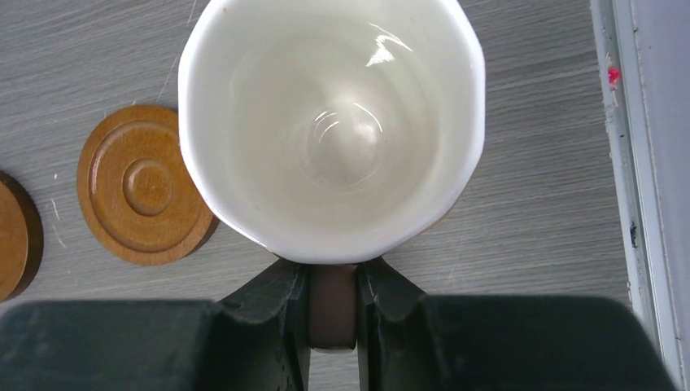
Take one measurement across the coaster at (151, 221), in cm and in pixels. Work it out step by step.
Real size ≈ 10.8 cm
Edges: (111, 115), (167, 262)
Size in pixels = √((167 − 111)² + (262 − 115)²) = 157 px
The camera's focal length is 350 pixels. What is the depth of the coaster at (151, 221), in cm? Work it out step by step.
Distance from the camera = focal length × real size ÷ size in pixels = 350 × 10.8 ÷ 157 = 24.1 cm
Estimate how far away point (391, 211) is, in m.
0.104
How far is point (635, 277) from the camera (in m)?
0.240
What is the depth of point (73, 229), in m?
0.263
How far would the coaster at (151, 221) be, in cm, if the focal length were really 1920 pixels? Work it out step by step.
Distance from the camera = focal length × real size ÷ size in pixels = 1920 × 10.8 ÷ 157 = 132.1 cm
